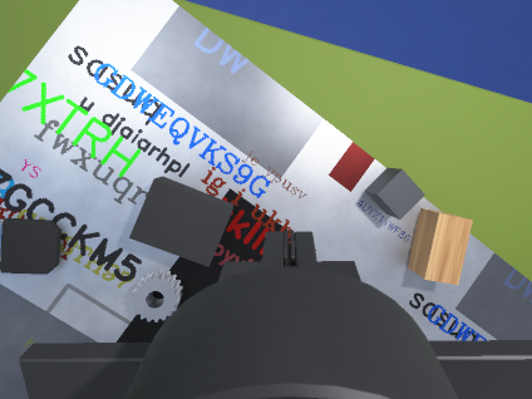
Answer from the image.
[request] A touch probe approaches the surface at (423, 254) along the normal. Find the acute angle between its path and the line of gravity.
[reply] About 89°.
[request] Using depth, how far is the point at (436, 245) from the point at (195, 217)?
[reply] About 17.9 cm.
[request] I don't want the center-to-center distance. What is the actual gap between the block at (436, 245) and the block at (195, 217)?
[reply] About 15.1 cm.
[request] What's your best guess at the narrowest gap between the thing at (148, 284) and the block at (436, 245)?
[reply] About 18.2 cm.
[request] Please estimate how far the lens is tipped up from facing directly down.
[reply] About 8°.
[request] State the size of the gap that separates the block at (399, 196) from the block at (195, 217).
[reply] About 10.5 cm.
